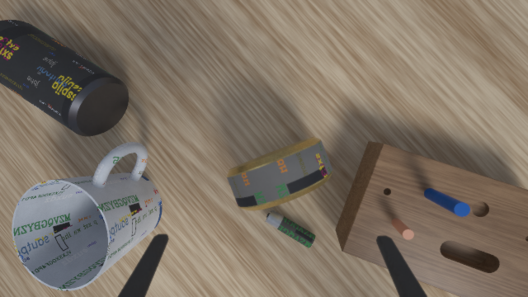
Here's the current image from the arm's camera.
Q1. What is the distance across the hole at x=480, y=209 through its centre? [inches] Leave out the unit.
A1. 0.5

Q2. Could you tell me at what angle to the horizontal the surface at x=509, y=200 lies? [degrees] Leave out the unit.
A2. 0

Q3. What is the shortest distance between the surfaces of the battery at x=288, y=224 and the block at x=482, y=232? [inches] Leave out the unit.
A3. 0.8

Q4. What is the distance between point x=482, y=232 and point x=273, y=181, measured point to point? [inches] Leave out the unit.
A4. 6.4

